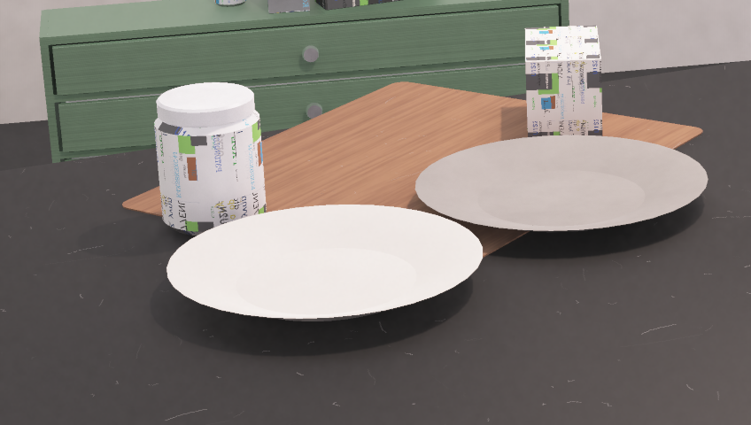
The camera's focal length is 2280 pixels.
the box @ 563,81 camera depth:
1.97 meters
the plate @ 324,261 camera depth:
1.73 meters
the jar @ 209,156 camera depth:
1.78 meters
the surface at 149,15 camera depth:
3.80 meters
the surface at 266,359 camera depth:
1.58 meters
the surface at 681,255 camera depth:
1.72 meters
point-to-point distance the plate @ 324,261–the jar @ 209,156:
0.13 meters
measured depth of the surface at 459,197:
1.84 meters
